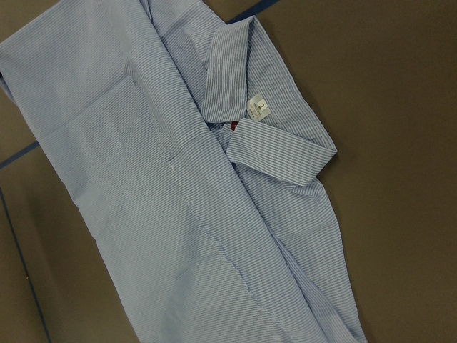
<question>How wide should I open the fingers to get around the small white tag @ 259,107?
Options: 2.2 cm | 1.0 cm | 4.7 cm | 10.1 cm</question>
<answer>2.2 cm</answer>
<question>Based on this photo, what's the distance between the shirt @ 135,200 and the small white tag @ 259,107?
Options: 21.0 cm | 36.1 cm</question>
<answer>21.0 cm</answer>
<question>How do the small white tag @ 259,107 and the shirt @ 135,200 compare, which is closer to the camera?
Options: the small white tag | the shirt</question>
<answer>the small white tag</answer>
